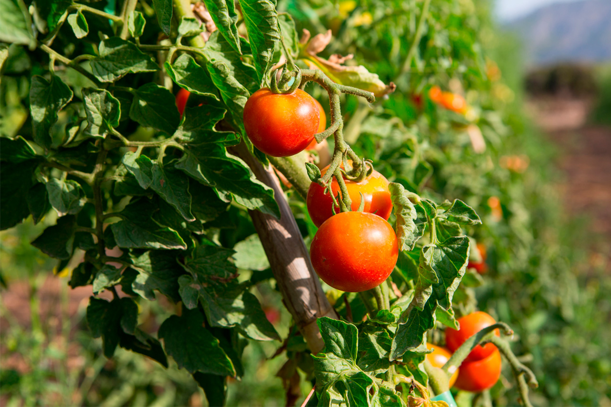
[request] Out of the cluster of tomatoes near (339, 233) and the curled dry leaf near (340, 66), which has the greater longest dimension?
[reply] the cluster of tomatoes
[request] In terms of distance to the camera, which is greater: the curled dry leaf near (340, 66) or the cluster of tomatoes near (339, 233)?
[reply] the curled dry leaf
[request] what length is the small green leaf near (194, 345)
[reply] 2.9 inches
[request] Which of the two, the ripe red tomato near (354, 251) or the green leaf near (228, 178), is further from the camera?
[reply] the green leaf
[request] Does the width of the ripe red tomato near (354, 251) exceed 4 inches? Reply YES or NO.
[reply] NO
